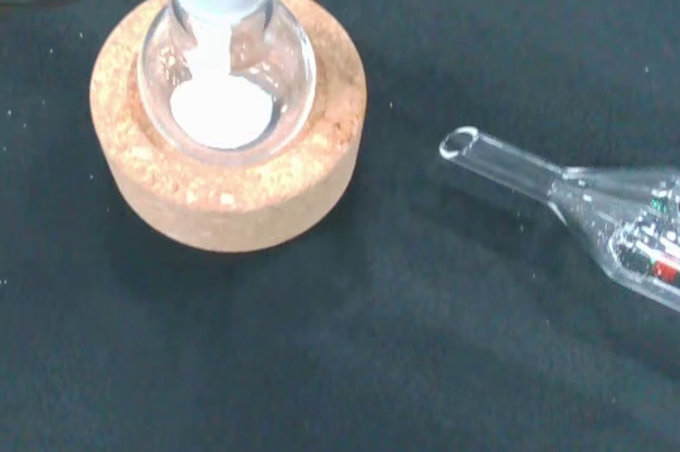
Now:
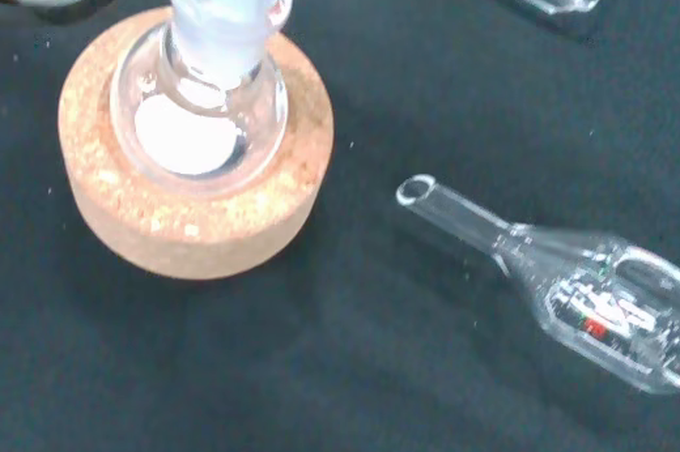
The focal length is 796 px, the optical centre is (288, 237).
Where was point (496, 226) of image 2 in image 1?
[547, 171]
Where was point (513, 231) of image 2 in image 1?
[565, 175]
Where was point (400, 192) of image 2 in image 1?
[443, 147]
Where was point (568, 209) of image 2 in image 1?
[626, 151]
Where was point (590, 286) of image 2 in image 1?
[653, 226]
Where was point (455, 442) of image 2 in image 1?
[520, 398]
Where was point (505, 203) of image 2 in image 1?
[557, 148]
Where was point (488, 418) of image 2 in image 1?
[554, 372]
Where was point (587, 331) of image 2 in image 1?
[657, 275]
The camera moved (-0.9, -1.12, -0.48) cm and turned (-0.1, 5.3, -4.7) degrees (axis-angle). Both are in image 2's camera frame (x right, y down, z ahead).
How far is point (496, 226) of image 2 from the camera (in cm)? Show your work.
In image 1: (547, 171)
Lens distortion: small
With the camera's turn undone = (547, 171) rotated by (0.1, -5.3, 4.7) degrees = (472, 189)
Shift in y = 189 − 226 = -37 px
Pixels from centre = 189 − 237 = -48 px
Depth = (focal length × move down − pixels from centre × move ahead) ÷ shift = (796 × (-1.12) − (-48) × (-0.48)) ÷ (-37) = (-891.52 − 23.04) ÷ (-37) = -914.56 ÷ (-37) = 24.7 cm
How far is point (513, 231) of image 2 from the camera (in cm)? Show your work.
In image 1: (565, 175)
Lens distortion: small
With the camera's turn undone = (565, 175) rotated by (0.1, -5.3, 4.7) degrees = (489, 195)
Shift in y = 195 − 231 = -36 px
Pixels from centre = 195 − 237 = -42 px
Depth = (focal length × move down − pixels from centre × move ahead) ÷ shift = (796 × (-1.12) − (-42) × (-0.48)) ÷ (-36) = (-891.52 − 20.16) ÷ (-36) = -911.68 ÷ (-36) = 25.3 cm
